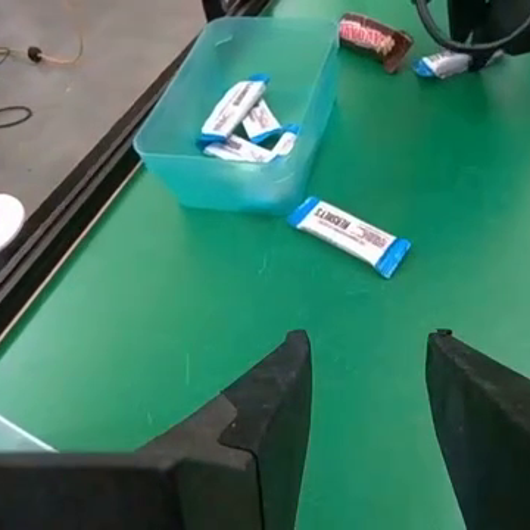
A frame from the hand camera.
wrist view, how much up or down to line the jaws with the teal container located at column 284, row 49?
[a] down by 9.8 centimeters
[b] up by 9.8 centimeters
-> [b]
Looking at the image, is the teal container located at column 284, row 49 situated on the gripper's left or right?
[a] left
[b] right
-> [a]
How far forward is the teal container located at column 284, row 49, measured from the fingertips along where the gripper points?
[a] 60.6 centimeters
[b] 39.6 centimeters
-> [b]
